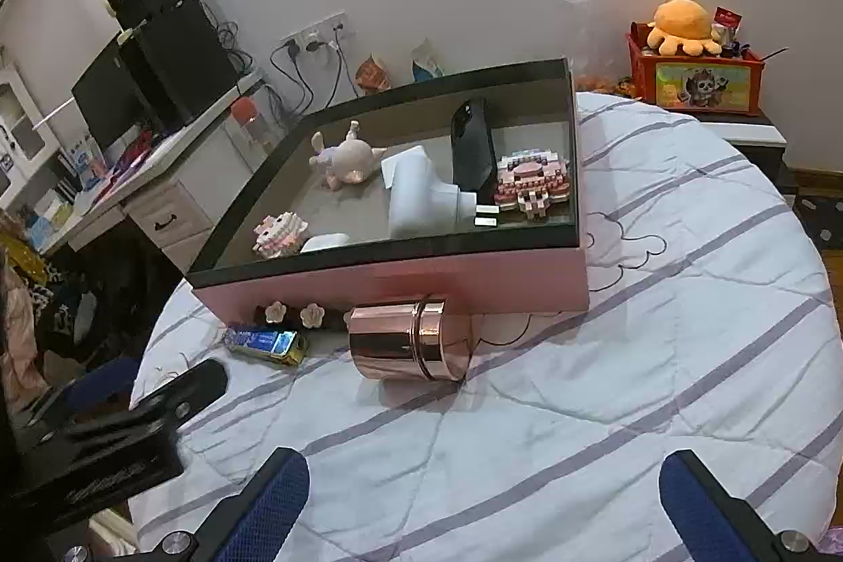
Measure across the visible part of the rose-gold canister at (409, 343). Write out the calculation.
Physical span ≈ 3.8 cm
Opposite edges: (409, 302), (409, 379)
Apparent span = 379 − 302 = 77 px
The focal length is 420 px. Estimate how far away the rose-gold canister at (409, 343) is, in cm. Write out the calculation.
Distance = focal length × physical span / apparent span = 420 × 3.8 / 77 = 20.7 cm
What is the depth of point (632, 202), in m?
0.26
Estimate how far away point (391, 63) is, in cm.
105.2
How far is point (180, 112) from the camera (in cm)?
83.5
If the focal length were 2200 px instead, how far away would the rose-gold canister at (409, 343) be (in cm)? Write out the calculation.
Distance = focal length × physical span / apparent span = 2200 × 3.8 / 77 = 108.6 cm
